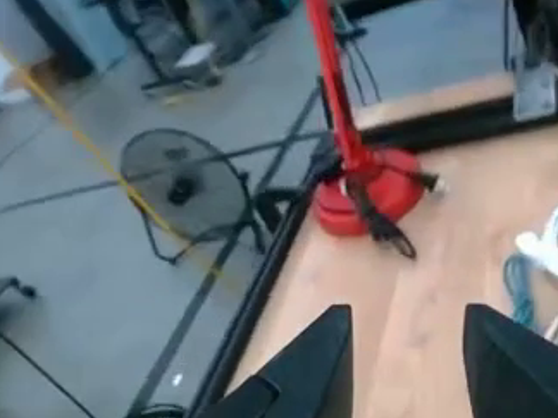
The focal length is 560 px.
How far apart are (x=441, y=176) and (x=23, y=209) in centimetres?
399.1

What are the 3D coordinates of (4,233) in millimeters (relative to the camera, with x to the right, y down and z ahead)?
(-1794, 164, 3931)

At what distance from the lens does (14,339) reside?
272.6 centimetres

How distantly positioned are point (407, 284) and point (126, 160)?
1.986 m

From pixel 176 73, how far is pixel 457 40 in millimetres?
2565

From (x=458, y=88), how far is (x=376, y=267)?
351 mm

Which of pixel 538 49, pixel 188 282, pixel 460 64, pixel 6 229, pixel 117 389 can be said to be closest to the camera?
pixel 538 49

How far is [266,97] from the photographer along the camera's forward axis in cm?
380.1

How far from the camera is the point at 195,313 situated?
7.247 feet

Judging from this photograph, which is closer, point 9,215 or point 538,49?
point 538,49

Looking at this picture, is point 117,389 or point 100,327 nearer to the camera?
point 117,389

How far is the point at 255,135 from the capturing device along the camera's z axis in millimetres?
3361

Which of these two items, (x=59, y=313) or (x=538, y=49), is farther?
(x=59, y=313)

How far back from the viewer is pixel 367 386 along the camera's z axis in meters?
0.483

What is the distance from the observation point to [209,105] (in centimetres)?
418.1

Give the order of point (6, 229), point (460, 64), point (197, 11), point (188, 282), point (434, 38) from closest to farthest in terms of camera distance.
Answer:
point (188, 282) < point (460, 64) < point (434, 38) < point (6, 229) < point (197, 11)

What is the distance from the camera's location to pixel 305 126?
316.5cm

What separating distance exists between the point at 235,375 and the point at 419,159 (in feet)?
1.201

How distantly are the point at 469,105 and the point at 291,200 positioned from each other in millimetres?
276

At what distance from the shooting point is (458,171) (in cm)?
66.7

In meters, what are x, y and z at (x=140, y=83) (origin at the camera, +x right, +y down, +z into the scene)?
(-1.250, -1.151, 5.366)

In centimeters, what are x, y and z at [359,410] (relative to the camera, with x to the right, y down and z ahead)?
(6.9, 17.3, 46.8)

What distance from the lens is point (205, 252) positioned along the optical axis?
254.3 cm
